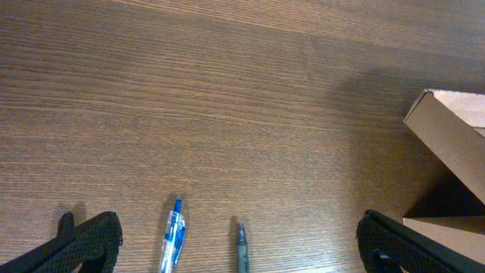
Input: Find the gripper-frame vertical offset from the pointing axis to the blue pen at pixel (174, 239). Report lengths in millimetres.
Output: 93 mm down
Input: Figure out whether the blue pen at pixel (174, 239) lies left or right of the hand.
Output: left
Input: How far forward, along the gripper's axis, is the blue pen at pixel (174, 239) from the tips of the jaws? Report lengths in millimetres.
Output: 74 mm
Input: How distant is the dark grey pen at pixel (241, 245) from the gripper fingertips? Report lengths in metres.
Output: 0.136 m
